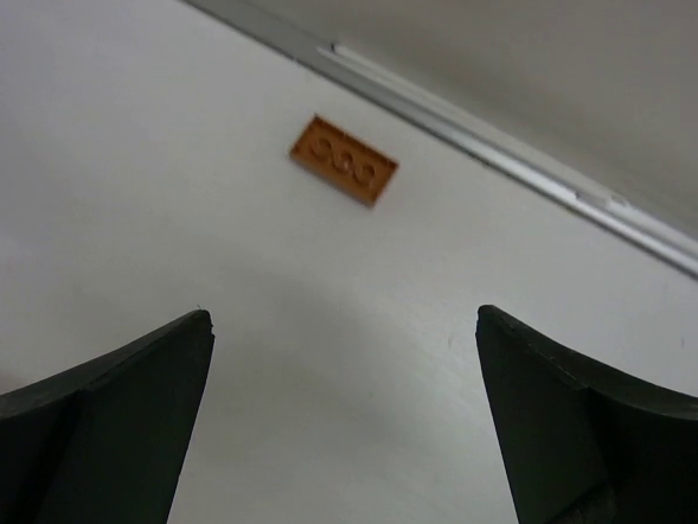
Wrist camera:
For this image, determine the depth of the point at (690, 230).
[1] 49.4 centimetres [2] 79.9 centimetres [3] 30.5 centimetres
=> [3]
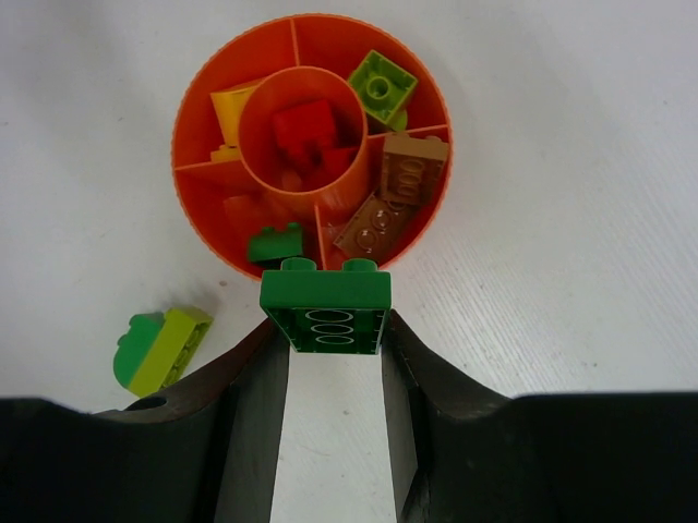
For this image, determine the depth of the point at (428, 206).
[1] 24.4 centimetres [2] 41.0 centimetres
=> [1]
